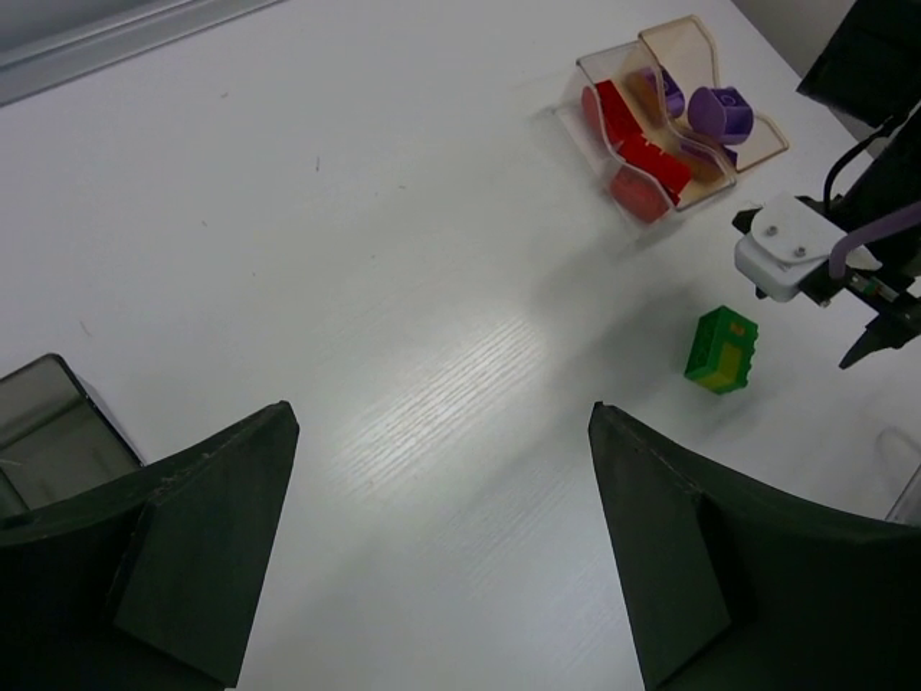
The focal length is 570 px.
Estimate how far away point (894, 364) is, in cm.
56.2
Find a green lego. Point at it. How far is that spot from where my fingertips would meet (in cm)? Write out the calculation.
Where the fingertips would meet: at (440, 416), depth ≈ 14.9 cm
Green lego: at (724, 339), depth ≈ 47.6 cm
Ahead = object depth − fingertip depth = 47.6 − 14.9 = 32.7 cm
Right of the fingertips ≈ 22.6 cm
Down from the fingertips ≈ -2.5 cm
Straight-line distance = √(ahead² + right² + down²) = √(32.7² + 22.6² + (-2.5)²) = 39.8 cm
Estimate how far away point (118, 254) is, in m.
0.395
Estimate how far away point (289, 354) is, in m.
0.407
